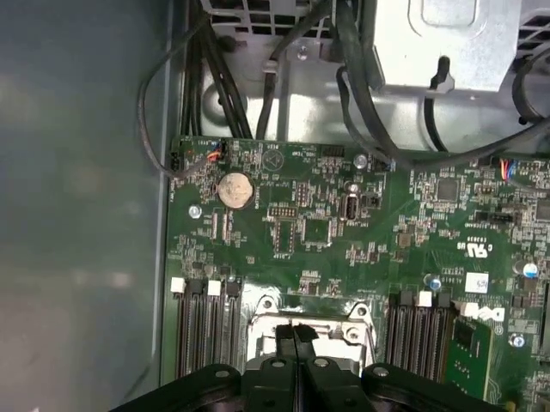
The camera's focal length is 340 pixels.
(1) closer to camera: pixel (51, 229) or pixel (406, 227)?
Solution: pixel (51, 229)
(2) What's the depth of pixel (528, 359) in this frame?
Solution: about 20.0 cm
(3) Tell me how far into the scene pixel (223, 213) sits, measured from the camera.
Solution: about 20.1 cm
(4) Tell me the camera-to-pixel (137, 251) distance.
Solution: about 16.9 cm
